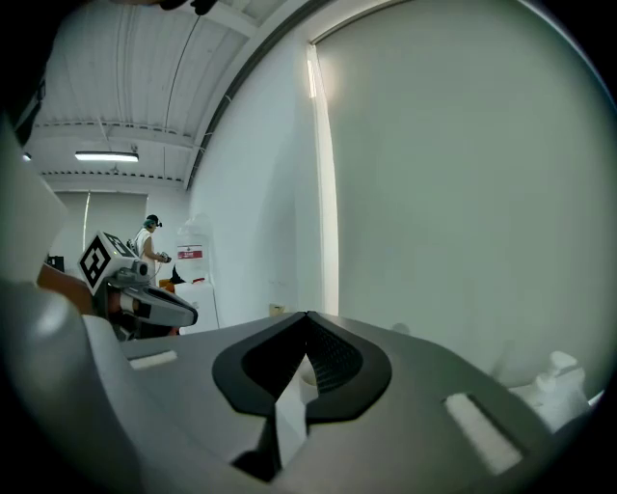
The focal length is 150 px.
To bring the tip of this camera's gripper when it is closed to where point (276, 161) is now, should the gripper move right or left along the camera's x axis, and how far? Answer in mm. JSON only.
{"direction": "left", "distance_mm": 106}

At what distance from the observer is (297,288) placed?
375 millimetres

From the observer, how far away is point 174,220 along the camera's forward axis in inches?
110.86

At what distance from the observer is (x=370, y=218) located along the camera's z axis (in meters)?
0.407

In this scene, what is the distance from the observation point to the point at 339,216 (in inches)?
18.76

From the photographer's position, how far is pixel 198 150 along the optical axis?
1.780 metres

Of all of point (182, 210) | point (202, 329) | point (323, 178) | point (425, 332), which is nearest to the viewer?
point (425, 332)

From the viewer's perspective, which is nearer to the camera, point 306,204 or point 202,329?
point 306,204

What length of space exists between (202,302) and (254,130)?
120.2 cm

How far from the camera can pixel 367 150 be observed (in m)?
0.404

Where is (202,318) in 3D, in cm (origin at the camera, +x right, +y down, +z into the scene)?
(-82.8, 60.1, 90.5)

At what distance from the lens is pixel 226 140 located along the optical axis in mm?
952

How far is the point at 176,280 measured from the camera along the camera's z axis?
1.783m

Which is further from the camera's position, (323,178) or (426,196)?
(323,178)

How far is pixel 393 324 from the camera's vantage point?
1.149 feet

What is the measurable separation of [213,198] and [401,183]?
1.256 m

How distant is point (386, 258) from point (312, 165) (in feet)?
1.213

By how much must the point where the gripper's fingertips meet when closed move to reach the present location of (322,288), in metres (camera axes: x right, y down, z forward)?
(0.049, 0.099, 0.355)

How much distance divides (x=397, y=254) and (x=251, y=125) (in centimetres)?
90.2

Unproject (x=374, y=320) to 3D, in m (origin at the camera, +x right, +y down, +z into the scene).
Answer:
(0.196, 0.240, 0.387)

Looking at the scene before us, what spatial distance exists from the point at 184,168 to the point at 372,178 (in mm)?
3795

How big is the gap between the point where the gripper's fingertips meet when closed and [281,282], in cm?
33.1

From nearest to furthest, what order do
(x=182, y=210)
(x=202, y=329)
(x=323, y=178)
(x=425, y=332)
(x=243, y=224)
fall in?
(x=425, y=332), (x=323, y=178), (x=243, y=224), (x=202, y=329), (x=182, y=210)

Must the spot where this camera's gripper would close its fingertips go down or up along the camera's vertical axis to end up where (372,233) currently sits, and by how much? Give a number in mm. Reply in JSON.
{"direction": "up", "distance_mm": 75}

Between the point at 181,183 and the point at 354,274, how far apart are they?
463.7 centimetres

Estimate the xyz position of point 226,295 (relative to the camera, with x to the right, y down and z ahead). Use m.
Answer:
(-0.513, 0.333, 0.794)

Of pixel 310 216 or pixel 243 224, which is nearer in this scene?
pixel 310 216
